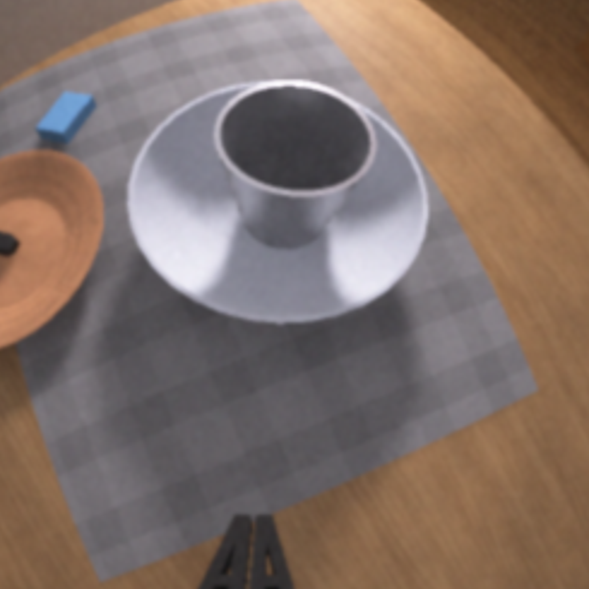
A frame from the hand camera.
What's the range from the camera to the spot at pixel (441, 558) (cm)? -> 25.8
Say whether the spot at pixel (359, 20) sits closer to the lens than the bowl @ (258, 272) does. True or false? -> False.
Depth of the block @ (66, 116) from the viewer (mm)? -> 340
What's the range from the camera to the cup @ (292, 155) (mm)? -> 316
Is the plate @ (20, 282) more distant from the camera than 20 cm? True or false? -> True.
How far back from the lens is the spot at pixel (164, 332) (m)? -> 0.296
